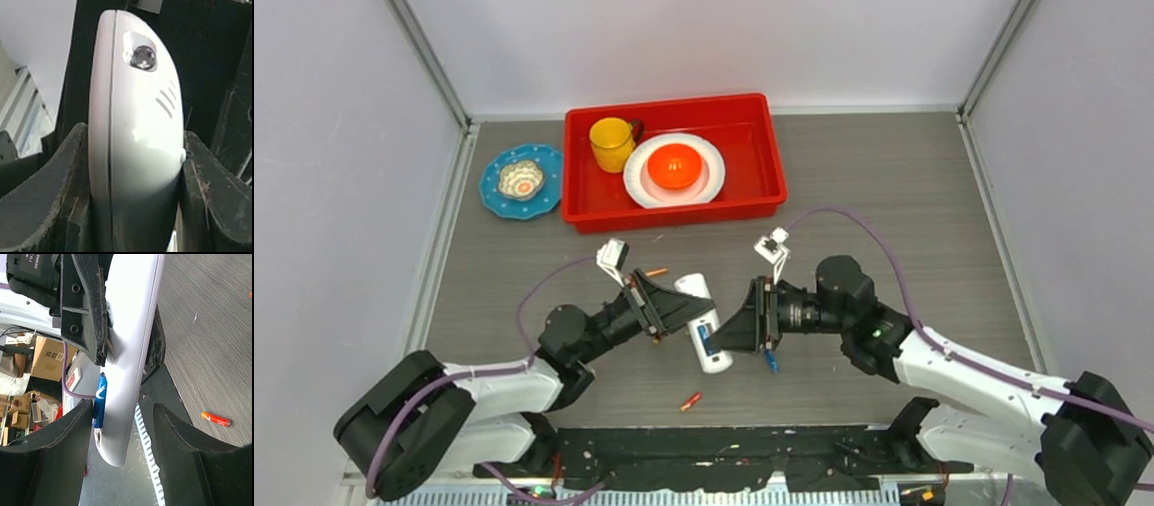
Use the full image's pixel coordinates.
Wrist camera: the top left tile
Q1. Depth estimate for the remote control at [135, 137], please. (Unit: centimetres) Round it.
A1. Close to 9cm.

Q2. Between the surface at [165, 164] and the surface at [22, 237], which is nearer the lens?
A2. The surface at [22, 237] is closest.

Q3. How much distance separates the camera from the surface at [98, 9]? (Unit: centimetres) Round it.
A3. Approximately 20cm.

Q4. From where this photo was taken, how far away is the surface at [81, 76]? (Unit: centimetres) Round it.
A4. Estimated at 19cm.

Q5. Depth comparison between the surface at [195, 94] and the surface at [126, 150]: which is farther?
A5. That would be the surface at [195, 94].

